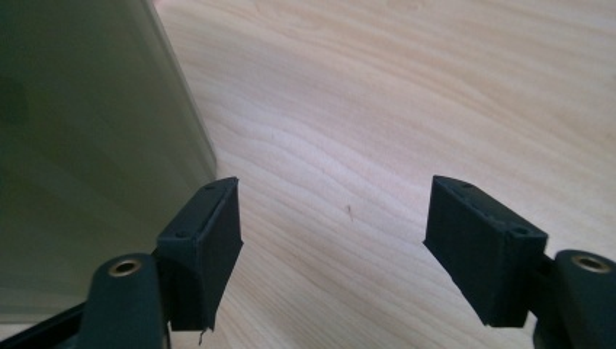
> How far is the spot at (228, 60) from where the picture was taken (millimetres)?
~268 millimetres.
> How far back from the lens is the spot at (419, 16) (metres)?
~0.273 metres.
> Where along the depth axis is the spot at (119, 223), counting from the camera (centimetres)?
~11.5 centimetres.
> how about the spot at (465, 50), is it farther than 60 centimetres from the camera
No.
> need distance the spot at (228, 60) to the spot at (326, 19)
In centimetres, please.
~9.5 centimetres.
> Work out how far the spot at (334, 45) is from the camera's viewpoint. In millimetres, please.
~264 millimetres.
